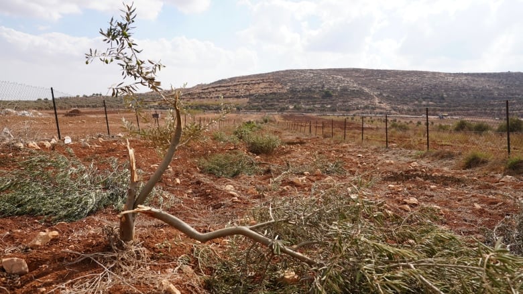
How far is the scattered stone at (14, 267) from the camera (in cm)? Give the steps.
Edge pixels: (1, 266), (27, 266)
Real size ≈ 17.5 cm
Size in pixels = 27 - 1 = 26 px
Focal length ≈ 330 px
Depth = focal length · real size / size in pixels = 330 · 17.5 / 26 = 222.1 cm
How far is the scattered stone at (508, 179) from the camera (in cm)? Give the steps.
Edge pixels: (499, 179), (516, 179)
Real size ≈ 34.3 cm
Size in pixels = 516 - 499 = 17 px
Depth = focal length · real size / size in pixels = 330 · 34.3 / 17 = 665.8 cm
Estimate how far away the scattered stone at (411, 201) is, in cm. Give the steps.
Edge pixels: (402, 201), (418, 201)
Real size ≈ 24.7 cm
Size in pixels = 418 - 402 = 16 px
Depth = focal length · real size / size in pixels = 330 · 24.7 / 16 = 509.4 cm
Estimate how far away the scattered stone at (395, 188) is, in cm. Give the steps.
Edge pixels: (387, 187), (403, 188)
Real size ≈ 29.1 cm
Size in pixels = √((403 - 387)² + (188 - 187)²) = 16 px
Depth = focal length · real size / size in pixels = 330 · 29.1 / 16 = 600.2 cm
